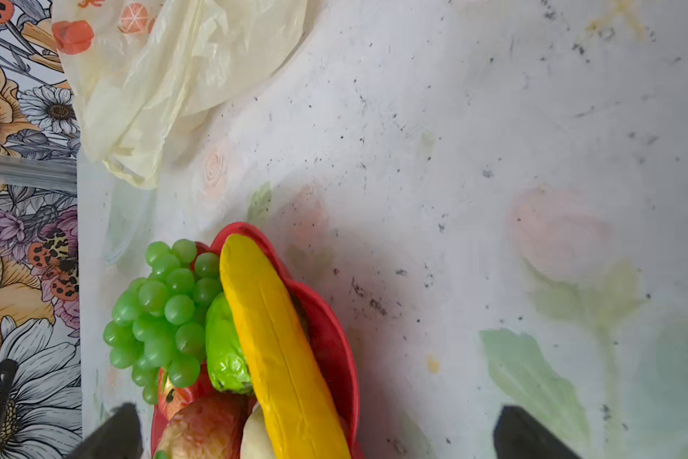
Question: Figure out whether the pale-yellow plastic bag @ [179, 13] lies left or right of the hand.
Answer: left

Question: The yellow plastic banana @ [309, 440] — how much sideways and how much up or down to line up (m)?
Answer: left: 0.003 and down: 0.064

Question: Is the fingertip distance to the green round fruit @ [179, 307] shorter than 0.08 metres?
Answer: Nope

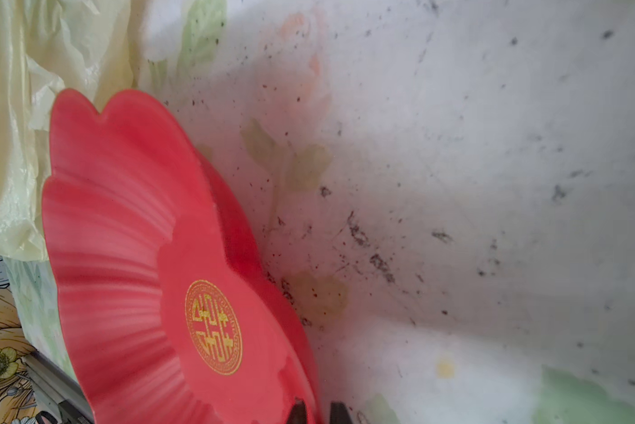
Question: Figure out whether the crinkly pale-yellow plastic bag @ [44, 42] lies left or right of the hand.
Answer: left

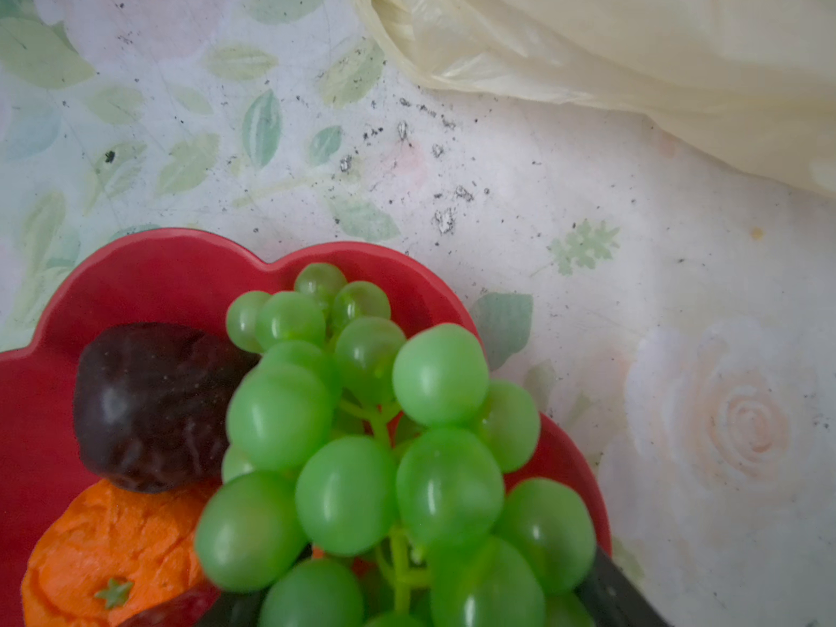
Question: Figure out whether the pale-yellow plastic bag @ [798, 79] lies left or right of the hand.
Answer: right

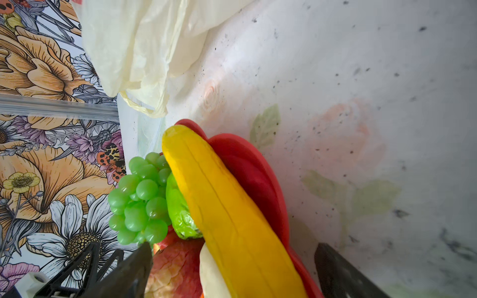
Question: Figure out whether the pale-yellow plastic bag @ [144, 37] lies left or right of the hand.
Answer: left

